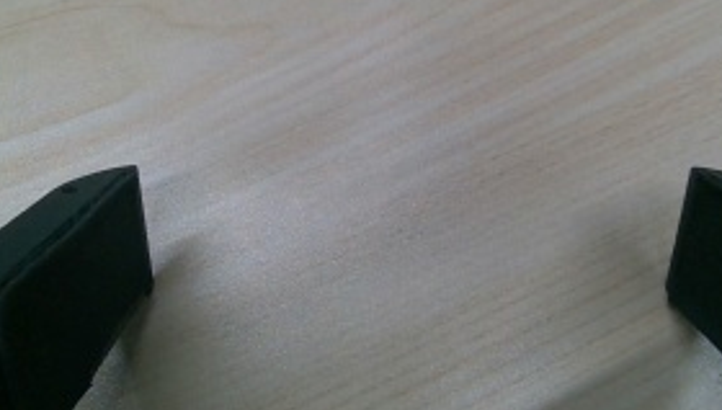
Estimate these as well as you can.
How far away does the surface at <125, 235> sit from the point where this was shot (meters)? 0.081 m
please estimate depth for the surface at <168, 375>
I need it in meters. 0.094 m
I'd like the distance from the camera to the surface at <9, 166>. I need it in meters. 0.108 m
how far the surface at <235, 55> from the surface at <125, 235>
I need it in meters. 0.052 m
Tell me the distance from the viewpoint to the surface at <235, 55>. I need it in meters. 0.118 m
